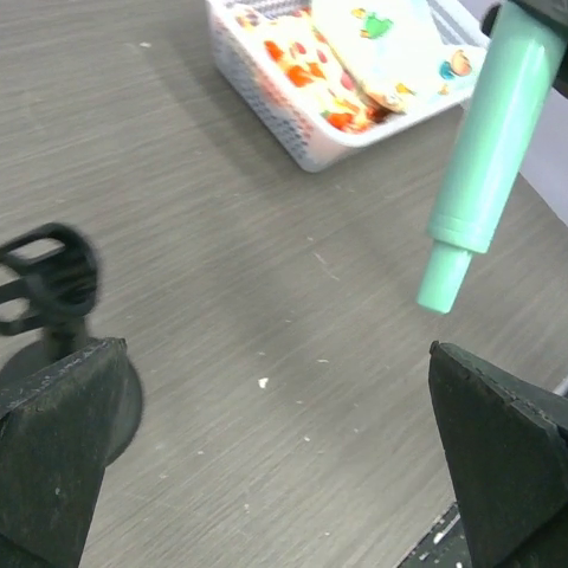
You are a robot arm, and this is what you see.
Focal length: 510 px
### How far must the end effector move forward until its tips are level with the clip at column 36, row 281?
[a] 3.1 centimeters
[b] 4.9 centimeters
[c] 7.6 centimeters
[b] 4.9 centimeters

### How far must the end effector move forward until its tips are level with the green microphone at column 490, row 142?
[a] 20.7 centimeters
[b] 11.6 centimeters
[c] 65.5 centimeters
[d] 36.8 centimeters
[b] 11.6 centimeters

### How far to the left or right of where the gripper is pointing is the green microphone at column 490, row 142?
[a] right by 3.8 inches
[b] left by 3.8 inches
[a] right by 3.8 inches

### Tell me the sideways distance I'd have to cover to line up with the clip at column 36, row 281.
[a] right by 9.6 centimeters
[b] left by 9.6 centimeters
[b] left by 9.6 centimeters

